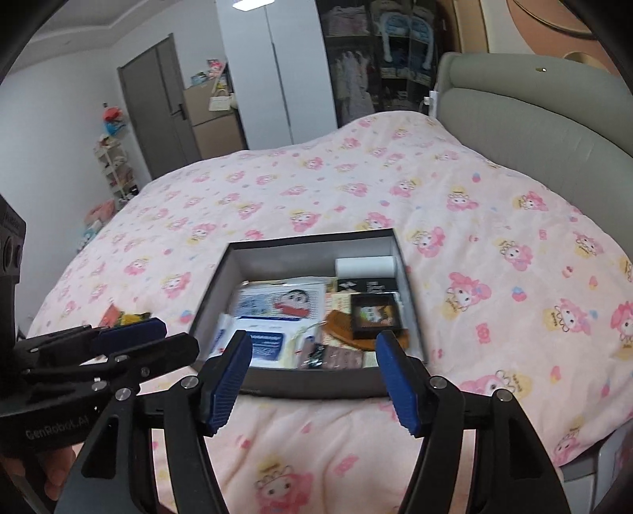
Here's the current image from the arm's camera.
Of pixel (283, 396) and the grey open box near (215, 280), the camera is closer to pixel (283, 396).
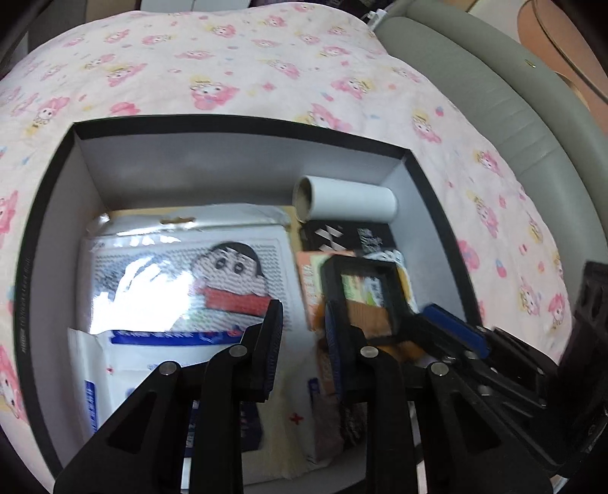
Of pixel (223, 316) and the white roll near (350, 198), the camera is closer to pixel (223, 316).
